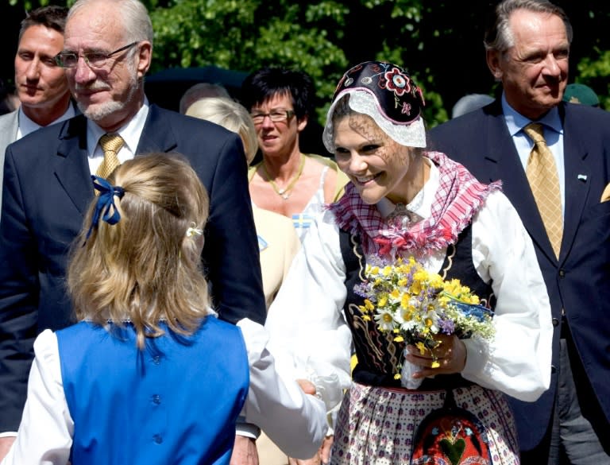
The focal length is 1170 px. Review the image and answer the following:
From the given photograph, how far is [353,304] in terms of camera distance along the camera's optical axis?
404cm

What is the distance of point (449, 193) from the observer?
405 centimetres

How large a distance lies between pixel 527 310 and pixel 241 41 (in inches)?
319

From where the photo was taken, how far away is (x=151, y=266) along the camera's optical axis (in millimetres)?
3240

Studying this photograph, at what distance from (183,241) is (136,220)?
0.53ft

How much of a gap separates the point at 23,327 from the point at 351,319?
3.80 ft

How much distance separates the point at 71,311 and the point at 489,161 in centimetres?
209

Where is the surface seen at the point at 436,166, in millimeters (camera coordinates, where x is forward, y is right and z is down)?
(4188, 470, -236)

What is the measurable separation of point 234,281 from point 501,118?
1828 millimetres

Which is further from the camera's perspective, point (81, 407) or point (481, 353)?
point (481, 353)

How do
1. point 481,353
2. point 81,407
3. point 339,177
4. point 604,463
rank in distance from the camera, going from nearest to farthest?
1. point 81,407
2. point 481,353
3. point 604,463
4. point 339,177

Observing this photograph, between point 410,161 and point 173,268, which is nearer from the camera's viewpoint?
point 173,268

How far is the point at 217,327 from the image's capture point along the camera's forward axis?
3.31 m

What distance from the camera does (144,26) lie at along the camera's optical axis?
14.8ft

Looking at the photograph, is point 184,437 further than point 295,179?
No

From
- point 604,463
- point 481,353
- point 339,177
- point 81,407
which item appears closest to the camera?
point 81,407

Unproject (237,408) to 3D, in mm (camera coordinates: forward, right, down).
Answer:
(3291, -189, 496)

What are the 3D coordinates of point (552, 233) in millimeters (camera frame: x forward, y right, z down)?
(5094, 1077, 3)

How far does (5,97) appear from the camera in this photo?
8258mm

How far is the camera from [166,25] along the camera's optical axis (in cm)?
1131

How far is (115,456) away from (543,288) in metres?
1.62

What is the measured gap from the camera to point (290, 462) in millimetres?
5113

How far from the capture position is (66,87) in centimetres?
586
